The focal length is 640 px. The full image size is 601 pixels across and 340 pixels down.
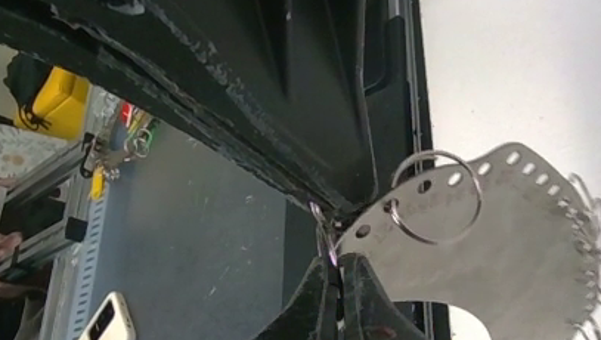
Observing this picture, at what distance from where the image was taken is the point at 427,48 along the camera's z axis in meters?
0.495

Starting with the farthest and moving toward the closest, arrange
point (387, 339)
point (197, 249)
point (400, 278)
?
point (197, 249)
point (400, 278)
point (387, 339)

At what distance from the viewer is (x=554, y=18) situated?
41.8cm

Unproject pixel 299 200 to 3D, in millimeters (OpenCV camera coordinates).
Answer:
(0, 7, 154)

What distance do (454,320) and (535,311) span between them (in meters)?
0.231

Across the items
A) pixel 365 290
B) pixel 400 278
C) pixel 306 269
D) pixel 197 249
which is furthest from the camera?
pixel 197 249

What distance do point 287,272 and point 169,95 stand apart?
15.86 inches

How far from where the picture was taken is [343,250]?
15.2cm

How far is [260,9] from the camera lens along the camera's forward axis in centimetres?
12.9

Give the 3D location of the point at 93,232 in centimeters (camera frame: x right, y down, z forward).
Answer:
(-25.3, 7.8, 80.4)

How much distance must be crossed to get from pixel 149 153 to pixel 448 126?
42.3cm

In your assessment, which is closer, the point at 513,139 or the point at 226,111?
the point at 226,111

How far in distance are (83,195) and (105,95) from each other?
14.9 cm

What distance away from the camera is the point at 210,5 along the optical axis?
4.68 inches

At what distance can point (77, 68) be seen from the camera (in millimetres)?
126

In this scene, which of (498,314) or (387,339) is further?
(498,314)

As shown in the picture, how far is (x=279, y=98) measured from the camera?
13.2cm

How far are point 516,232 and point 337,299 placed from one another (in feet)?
0.229

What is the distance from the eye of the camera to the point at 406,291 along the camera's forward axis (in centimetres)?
16.2

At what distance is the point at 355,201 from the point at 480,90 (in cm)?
31.8

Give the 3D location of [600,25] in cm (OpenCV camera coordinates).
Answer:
(18.9, -9.1, 39.0)

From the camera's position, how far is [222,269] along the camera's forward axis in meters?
0.585

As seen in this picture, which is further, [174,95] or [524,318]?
[524,318]
